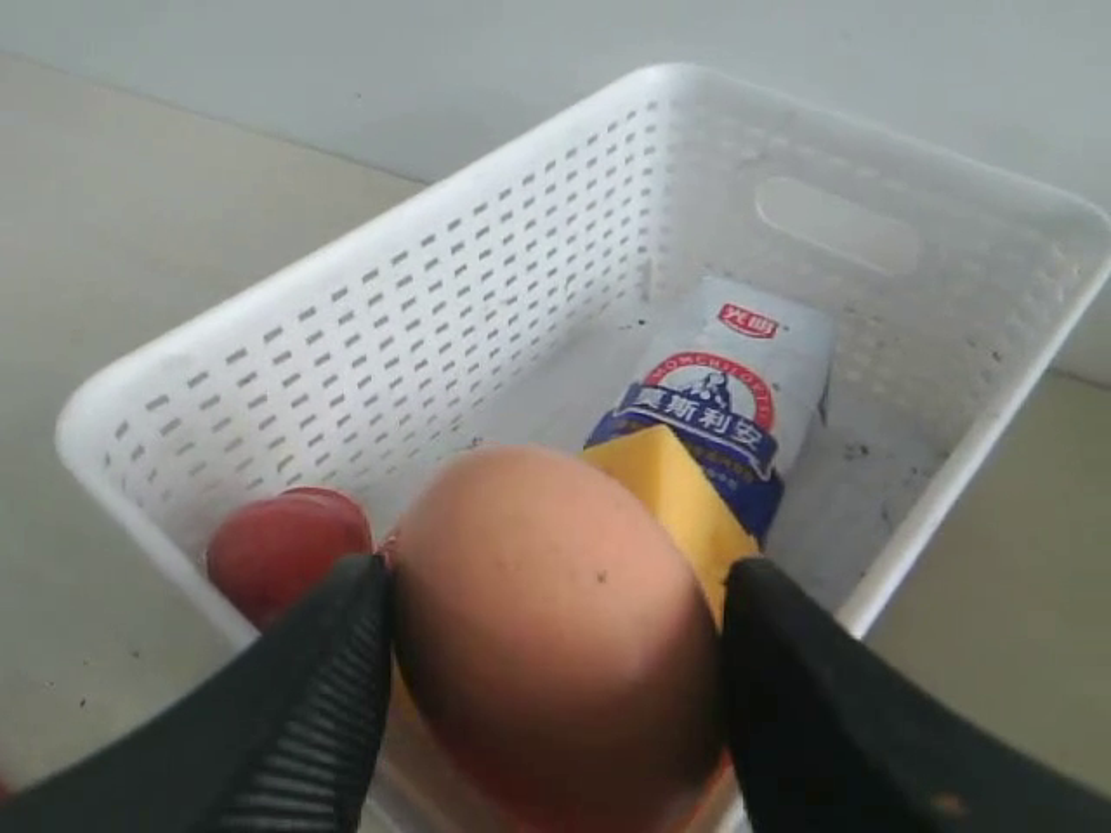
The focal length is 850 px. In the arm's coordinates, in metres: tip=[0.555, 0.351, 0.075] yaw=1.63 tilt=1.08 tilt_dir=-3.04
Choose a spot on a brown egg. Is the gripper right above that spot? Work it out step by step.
Brown egg: at (554, 608)
Where the gripper would land: (548, 609)
Offset right in the picture ≈ 0.001 m
Offset up in the picture ≈ -0.010 m
Picture right, in the arm's axes = (cos(yaw), sin(yaw)) = (cos(1.63), sin(1.63)) = (-0.059, 0.998)
Picture up, in the arm's axes = (-sin(yaw), cos(yaw)) = (-0.998, -0.059)
Move = offset right × picture right + offset up × picture up = 0.001 × (-0.059, 0.998) + (-0.010) × (-0.998, -0.059) = (0.010, 0.002) m
Target = tip + move = (0.555, 0.351) + (0.010, 0.002) = (0.565, 0.353) m
Distance to move = √(0.010² + 0.002²) = 0.010 m
Lined up (within 0.02 m)? 0.010 < 0.02, so yes
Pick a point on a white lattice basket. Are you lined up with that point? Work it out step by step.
White lattice basket: at (521, 243)
Where the gripper would land: (548, 609)
Offset right in the picture ≈ -0.012 m
Offset up in the picture ≈ 0.146 m
Picture right, in the arm's axes = (cos(yaw), sin(yaw)) = (cos(1.63), sin(1.63)) = (-0.059, 0.998)
Picture up, in the arm's axes = (-sin(yaw), cos(yaw)) = (-0.998, -0.059)
Move = offset right × picture right + offset up × picture up = -0.012 × (-0.059, 0.998) + 0.146 × (-0.998, -0.059) = (-0.145, -0.021) m
Target = tip + move = (0.555, 0.351) + (-0.145, -0.021) = (0.410, 0.330) m
Distance to move = √((-0.145)² + (-0.021)²) = 0.147 m
Lined up (within 0.02 m)? 0.147 ≥ 0.02, so no
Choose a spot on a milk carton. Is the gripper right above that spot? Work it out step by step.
Milk carton: at (740, 393)
Where the gripper would land: (548, 609)
Offset right in the picture ≈ 0.047 m
Offset up in the picture ≈ 0.092 m
Picture right, in the arm's axes = (cos(yaw), sin(yaw)) = (cos(1.63), sin(1.63)) = (-0.059, 0.998)
Picture up, in the arm's axes = (-sin(yaw), cos(yaw)) = (-0.998, -0.059)
Move = offset right × picture right + offset up × picture up = 0.047 × (-0.059, 0.998) + 0.092 × (-0.998, -0.059) = (-0.095, 0.041) m
Target = tip + move = (0.555, 0.351) + (-0.095, 0.041) = (0.460, 0.392) m
Distance to move = √((-0.095)² + 0.041²) = 0.103 m
Lined up (within 0.02 m)? 0.103 ≥ 0.02, so no
